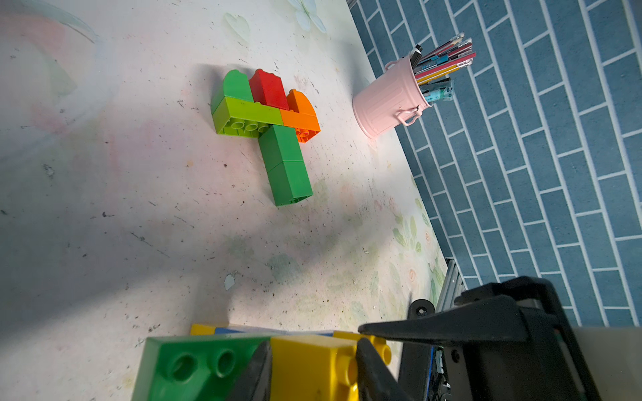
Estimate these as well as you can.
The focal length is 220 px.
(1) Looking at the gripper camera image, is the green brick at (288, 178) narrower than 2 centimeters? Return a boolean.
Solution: False
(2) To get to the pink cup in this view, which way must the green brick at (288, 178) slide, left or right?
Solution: right
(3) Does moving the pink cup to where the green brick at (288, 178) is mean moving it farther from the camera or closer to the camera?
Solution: closer
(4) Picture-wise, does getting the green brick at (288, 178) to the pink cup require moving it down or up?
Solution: up
